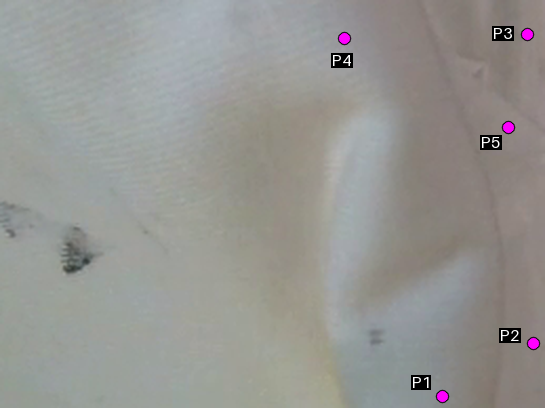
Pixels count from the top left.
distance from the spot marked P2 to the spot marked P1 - 18.7 cm
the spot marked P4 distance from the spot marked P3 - 19.0 cm
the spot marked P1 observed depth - 6.9 cm
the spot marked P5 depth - 23.8 cm
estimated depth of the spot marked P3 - 24.1 cm
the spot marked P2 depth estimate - 24.3 cm
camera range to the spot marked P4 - 6.9 cm
